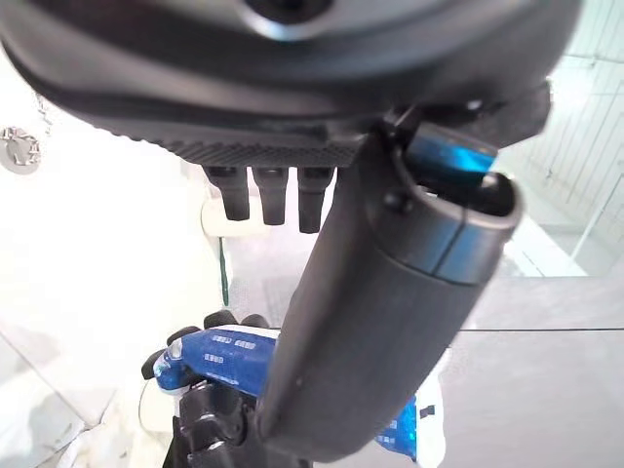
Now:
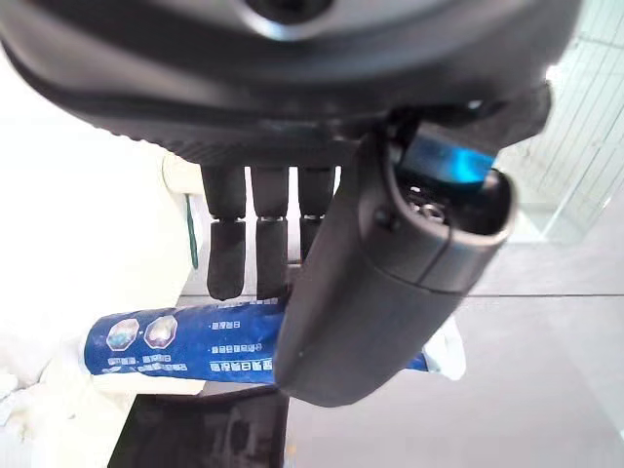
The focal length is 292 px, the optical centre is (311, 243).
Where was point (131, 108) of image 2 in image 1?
on the gripper
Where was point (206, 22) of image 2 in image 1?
on the gripper
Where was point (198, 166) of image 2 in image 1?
on the gripper
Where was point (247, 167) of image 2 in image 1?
on the gripper
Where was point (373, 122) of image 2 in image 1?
on the gripper
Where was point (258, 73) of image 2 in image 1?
on the gripper
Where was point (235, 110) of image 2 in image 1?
on the gripper
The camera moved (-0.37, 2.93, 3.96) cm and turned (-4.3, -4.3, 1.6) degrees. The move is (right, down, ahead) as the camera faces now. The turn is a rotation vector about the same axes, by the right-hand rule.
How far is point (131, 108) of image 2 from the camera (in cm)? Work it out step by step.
In image 1: it moves with the camera, so can't triangulate
Depth by eye: about 4.5 cm
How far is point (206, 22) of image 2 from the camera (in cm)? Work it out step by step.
In image 1: it moves with the camera, so can't triangulate
Depth by eye: about 3.8 cm
